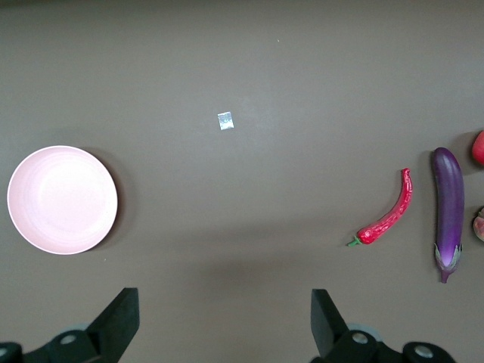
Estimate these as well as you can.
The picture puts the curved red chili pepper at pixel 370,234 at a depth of 0.530 metres.
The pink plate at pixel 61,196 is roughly 0.199 metres across.
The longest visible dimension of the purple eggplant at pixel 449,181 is 0.226 metres.
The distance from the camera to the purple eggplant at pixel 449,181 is 0.515 metres.
